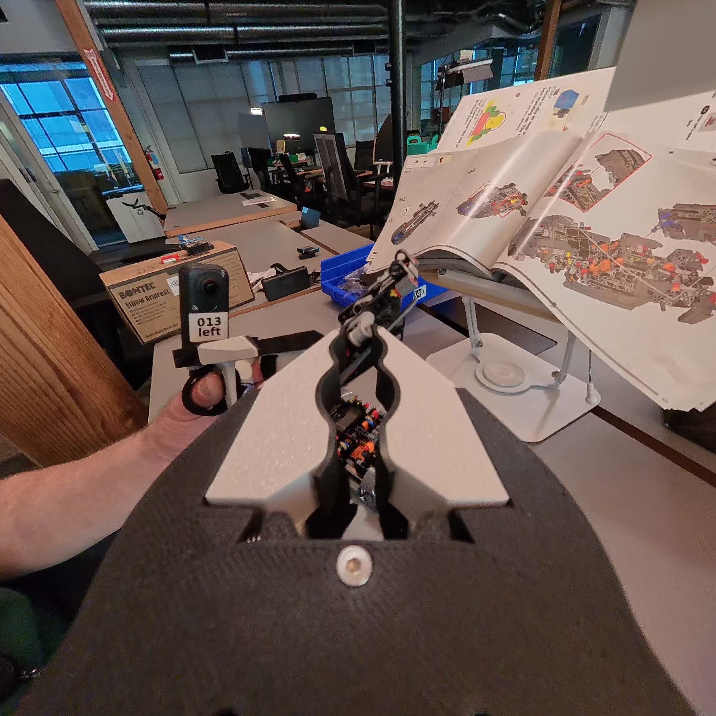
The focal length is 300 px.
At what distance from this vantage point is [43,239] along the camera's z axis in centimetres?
102.2

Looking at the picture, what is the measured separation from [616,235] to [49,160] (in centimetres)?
717.6

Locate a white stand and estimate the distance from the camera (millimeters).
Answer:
(515, 391), 453 millimeters

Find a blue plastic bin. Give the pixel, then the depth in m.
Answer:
(341,271), 0.775 m

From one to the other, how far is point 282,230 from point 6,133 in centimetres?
527.0

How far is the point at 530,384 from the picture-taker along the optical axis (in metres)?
0.462

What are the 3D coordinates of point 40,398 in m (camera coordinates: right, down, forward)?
(-0.620, 0.079, 0.586)

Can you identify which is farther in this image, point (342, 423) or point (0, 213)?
point (0, 213)

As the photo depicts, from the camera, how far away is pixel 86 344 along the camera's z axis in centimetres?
67.0

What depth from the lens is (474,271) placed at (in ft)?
1.245

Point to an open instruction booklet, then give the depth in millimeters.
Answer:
(542, 217), 321 millimeters

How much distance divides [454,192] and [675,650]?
503 millimetres

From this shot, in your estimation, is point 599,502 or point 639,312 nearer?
point 639,312

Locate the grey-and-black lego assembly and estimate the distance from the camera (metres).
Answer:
(377,300), 0.154 metres

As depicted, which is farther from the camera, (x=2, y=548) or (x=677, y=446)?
(x=677, y=446)

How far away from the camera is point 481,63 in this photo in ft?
5.833

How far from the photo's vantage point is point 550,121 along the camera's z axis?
391 mm

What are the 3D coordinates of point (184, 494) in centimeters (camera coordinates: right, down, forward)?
(-3.7, 2.9, 6.4)

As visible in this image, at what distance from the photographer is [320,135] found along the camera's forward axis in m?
1.553

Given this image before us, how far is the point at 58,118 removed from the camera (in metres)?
4.456

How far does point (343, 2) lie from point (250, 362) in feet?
22.518
